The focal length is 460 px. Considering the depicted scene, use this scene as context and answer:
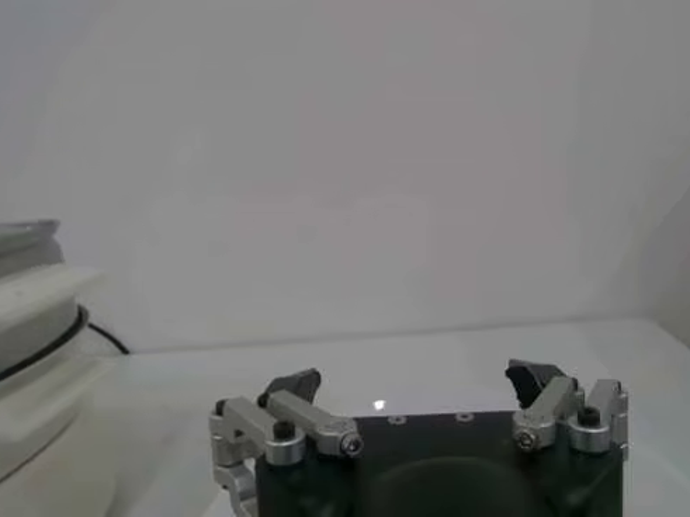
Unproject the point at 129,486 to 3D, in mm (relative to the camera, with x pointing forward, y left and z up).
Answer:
(398, 178, -190)

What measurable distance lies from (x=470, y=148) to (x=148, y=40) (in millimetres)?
390

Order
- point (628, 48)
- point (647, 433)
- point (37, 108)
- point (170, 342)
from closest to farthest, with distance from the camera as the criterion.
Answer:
point (647, 433), point (628, 48), point (37, 108), point (170, 342)

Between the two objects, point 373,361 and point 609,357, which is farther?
point 373,361

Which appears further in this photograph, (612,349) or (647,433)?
(612,349)

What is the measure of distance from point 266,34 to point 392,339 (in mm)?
400

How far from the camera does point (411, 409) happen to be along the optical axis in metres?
0.443

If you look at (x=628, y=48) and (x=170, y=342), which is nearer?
(x=628, y=48)

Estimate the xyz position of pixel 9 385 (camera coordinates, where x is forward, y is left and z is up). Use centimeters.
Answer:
(27.0, 18.4, -7.0)

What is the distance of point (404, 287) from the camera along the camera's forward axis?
60.3 cm

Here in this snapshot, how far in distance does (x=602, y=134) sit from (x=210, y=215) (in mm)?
487

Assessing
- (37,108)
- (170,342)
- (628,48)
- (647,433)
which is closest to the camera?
(647,433)

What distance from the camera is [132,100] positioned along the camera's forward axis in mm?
580

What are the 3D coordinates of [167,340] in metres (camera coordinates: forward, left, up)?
(0.680, 0.249, -0.117)

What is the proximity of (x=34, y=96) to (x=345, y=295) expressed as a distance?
447 millimetres

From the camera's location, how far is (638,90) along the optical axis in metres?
0.487

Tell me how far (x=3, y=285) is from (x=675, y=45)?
0.626 meters

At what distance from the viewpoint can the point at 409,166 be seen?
1.813 feet

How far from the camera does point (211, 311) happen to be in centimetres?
65.5

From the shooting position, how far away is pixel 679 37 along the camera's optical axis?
0.465 metres

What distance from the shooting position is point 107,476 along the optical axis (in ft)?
1.184

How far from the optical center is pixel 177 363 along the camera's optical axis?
2.116ft

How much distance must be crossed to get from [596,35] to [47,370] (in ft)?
1.892
